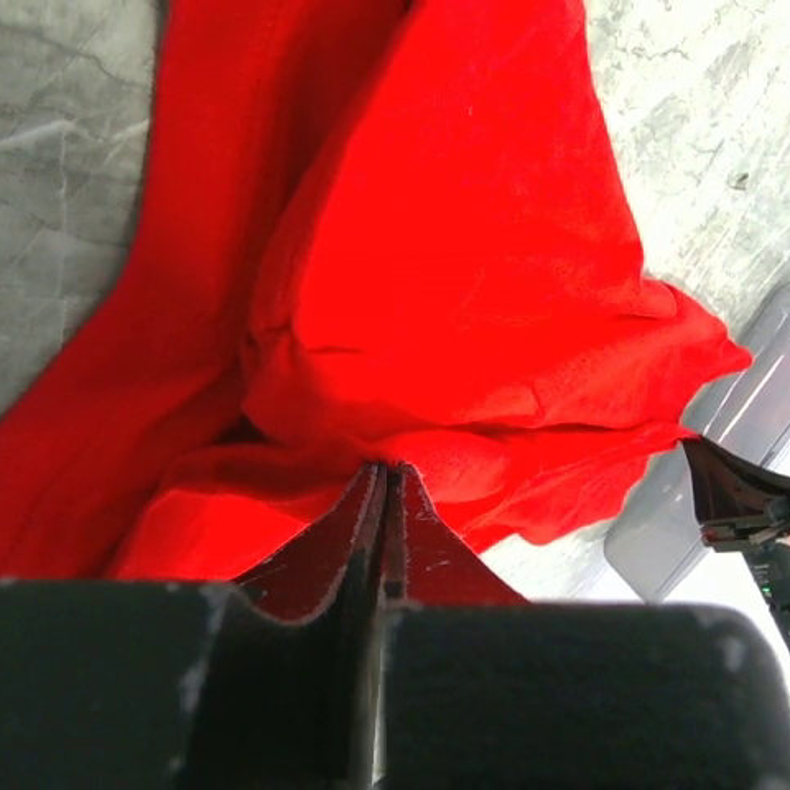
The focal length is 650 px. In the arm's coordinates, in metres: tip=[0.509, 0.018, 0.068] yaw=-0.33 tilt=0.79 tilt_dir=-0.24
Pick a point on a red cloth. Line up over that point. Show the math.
Red cloth: at (384, 264)
Spot straight below the gripper: (308, 404)
Gap right in the image ≈ 0.033 m
Gap up in the image ≈ 0.025 m
Image right, in the arm's axes = (cos(yaw), sin(yaw)) = (cos(-0.33), sin(-0.33)) = (0.946, -0.324)
Image up, in the arm's axes = (-sin(yaw), cos(yaw)) = (0.324, 0.946)
Move = gap right × image right + gap up × image up = 0.033 × (0.946, -0.324) + 0.025 × (0.324, 0.946) = (0.039, 0.013) m
Goal = tip + move = (0.509, 0.018) + (0.039, 0.013) = (0.548, 0.031) m
Distance to move = √(0.039² + 0.013²) = 0.041 m
Lined up to begin with (within 0.02 m)? 0.041 ≥ 0.02, so no
